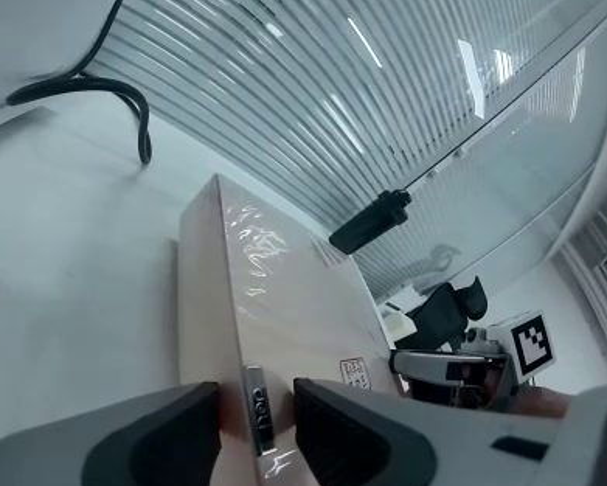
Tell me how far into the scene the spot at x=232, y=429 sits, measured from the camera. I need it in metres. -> approximately 0.086 metres
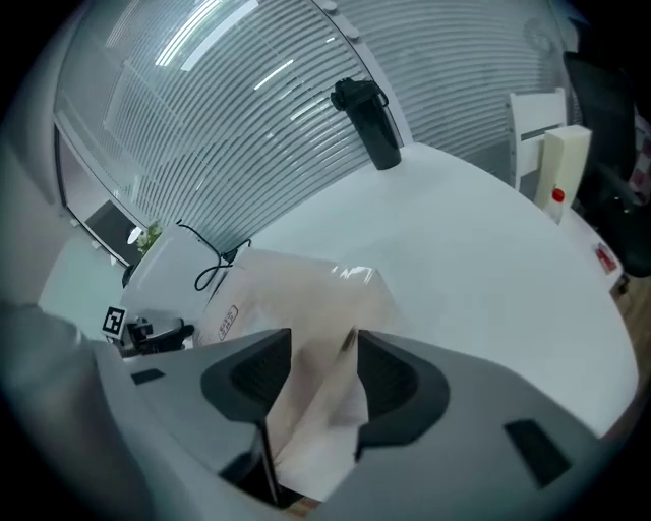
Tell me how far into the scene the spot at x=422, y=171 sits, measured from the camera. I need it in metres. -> approximately 0.250 metres
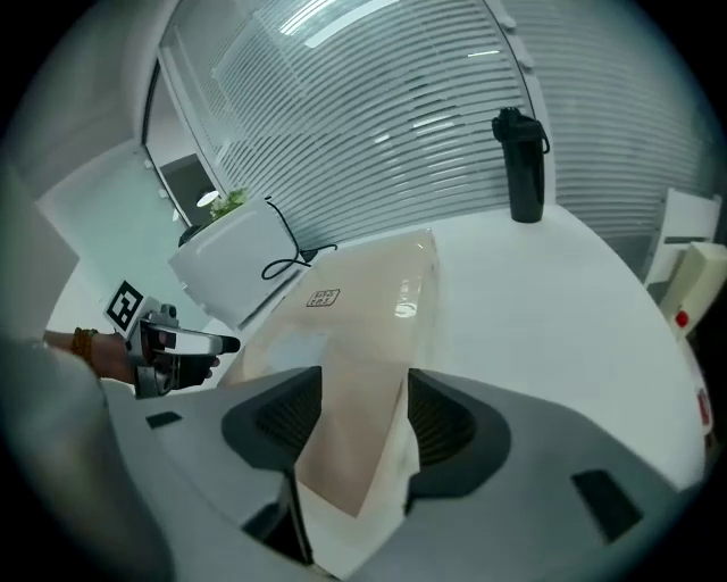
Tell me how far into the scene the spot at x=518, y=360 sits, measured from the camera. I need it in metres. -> approximately 0.129 metres
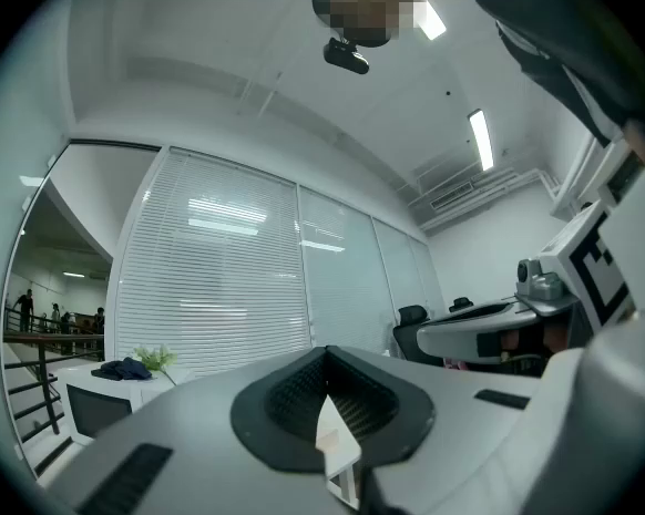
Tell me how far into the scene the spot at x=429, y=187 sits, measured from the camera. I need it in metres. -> approximately 2.941 metres
